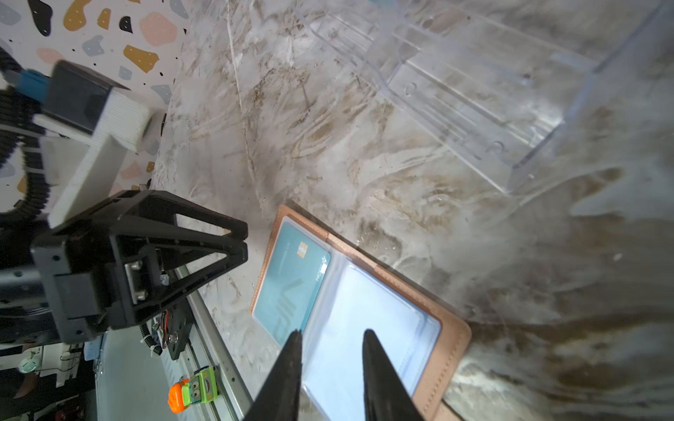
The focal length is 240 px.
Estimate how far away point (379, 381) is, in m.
0.07
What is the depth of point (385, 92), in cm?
16.0
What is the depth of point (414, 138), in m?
0.14
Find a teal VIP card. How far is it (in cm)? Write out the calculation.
Position in the image: (300, 260)
Opposite edges: (273, 337), (307, 236)
Span in pixels = sqrt((307 - 273)**2 + (337 - 236)**2) = 107 px
Actual span ~ 8.6 cm
Distance = focal length * actual span / span in pixels = 240 * 8.6 / 107 = 19.3 cm
